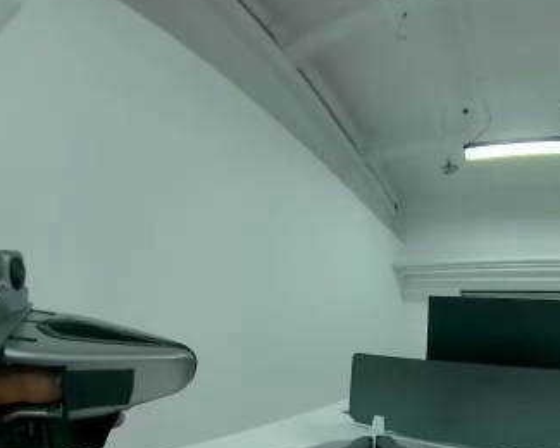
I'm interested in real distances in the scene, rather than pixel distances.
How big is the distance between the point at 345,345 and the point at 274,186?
1447mm

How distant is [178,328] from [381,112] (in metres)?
2.853

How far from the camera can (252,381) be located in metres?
1.359

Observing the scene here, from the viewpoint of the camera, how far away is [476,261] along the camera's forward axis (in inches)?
98.80

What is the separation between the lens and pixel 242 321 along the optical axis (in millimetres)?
1437

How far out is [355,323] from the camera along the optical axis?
2.289m

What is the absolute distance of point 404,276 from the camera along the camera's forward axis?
339.6 cm

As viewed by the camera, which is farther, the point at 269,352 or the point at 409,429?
the point at 269,352

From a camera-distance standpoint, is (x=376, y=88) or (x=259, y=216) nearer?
(x=259, y=216)

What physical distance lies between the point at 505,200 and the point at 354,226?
2.279m

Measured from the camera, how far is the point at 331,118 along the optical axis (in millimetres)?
2776

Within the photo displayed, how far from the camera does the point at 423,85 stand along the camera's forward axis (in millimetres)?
2352

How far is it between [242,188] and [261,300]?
2.200 feet

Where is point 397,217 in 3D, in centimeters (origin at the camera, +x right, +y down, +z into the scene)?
(180.1, -16.9, 390.4)

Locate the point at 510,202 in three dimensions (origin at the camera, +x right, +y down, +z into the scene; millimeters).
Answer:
(2971, -530, 2674)

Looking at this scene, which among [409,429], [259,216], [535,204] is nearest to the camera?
[409,429]

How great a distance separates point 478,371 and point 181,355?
0.709 m

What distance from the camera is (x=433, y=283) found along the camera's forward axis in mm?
3183

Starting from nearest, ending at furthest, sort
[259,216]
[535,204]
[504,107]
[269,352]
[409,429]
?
[409,429]
[269,352]
[259,216]
[504,107]
[535,204]

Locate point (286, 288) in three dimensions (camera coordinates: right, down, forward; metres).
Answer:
(0.034, 0.425, 1.750)

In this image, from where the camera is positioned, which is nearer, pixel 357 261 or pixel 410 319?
pixel 357 261

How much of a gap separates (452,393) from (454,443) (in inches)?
6.22

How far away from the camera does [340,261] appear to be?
2.302 meters
